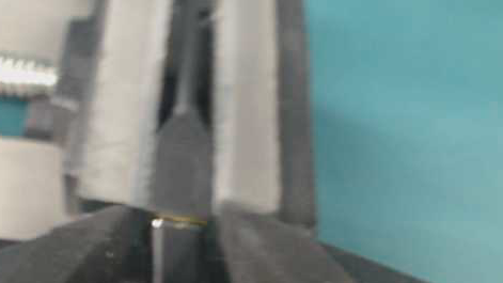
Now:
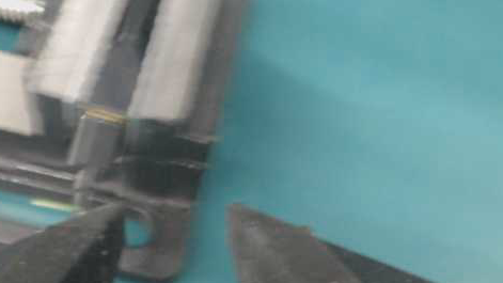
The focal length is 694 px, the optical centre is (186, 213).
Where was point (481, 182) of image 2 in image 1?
out of view
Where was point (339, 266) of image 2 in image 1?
on the gripper
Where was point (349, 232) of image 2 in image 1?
out of view
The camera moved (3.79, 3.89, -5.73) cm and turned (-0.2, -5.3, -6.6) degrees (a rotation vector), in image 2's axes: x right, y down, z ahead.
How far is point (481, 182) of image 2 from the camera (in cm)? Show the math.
In image 1: out of view, so can't triangulate
Estimated depth ≈ 27.0 cm
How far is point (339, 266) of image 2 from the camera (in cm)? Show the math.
In image 1: it moves with the camera, so can't triangulate
Estimated depth ≈ 10.3 cm
